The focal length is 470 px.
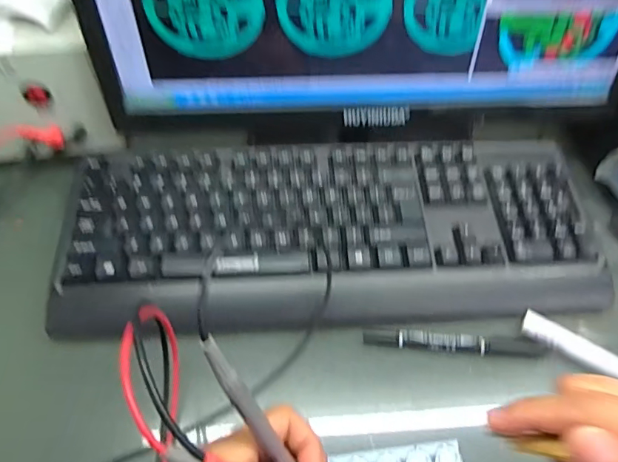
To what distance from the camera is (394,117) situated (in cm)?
40.1

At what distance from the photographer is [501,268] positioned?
375 millimetres

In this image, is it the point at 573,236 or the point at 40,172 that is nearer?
the point at 573,236

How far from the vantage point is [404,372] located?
13.83 inches

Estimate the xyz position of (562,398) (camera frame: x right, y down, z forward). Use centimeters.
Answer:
(11.7, 7.7, 21.6)

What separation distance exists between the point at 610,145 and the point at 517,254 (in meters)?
0.149

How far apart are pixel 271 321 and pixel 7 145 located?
0.269 m

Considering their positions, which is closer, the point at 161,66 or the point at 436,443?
the point at 436,443

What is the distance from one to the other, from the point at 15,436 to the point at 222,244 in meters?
0.280

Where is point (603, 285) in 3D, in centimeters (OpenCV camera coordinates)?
(23.9, 4.4, 37.6)

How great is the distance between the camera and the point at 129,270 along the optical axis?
1.176 ft

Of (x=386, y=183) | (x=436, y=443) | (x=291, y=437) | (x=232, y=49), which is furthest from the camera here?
(x=386, y=183)

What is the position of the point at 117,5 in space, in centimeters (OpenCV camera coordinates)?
(-13.4, -15.9, 33.4)

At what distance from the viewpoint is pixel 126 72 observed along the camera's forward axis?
1.210 ft

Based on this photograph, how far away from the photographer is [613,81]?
0.391 m

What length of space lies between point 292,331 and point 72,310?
163 millimetres

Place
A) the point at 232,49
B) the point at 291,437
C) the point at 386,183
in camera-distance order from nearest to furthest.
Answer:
the point at 291,437 → the point at 232,49 → the point at 386,183

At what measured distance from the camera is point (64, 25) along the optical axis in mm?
387

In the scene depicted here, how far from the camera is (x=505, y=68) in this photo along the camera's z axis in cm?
37.9

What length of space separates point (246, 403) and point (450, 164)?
0.277m

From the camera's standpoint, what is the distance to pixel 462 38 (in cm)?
35.9

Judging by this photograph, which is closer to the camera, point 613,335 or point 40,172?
point 613,335

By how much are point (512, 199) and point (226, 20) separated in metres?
0.272
